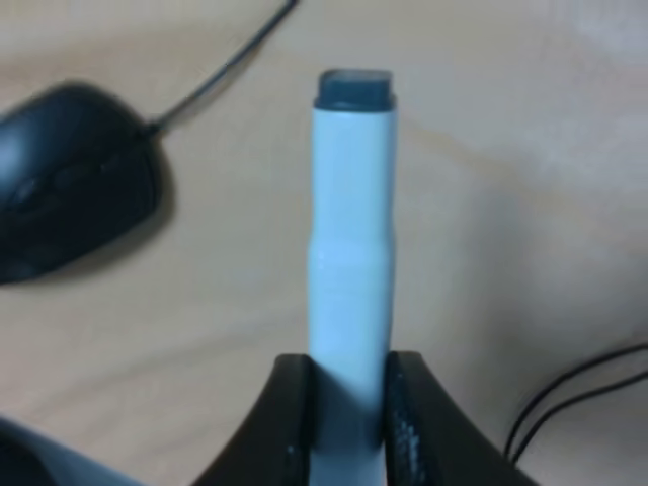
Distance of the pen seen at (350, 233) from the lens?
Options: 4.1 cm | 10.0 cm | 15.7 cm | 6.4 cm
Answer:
10.0 cm
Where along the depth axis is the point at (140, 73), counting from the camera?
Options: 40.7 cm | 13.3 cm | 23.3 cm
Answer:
23.3 cm
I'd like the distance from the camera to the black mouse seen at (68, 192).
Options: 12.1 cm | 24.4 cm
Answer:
24.4 cm
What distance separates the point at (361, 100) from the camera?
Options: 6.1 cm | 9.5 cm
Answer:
9.5 cm
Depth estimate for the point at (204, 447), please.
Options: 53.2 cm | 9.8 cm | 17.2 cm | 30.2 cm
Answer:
30.2 cm
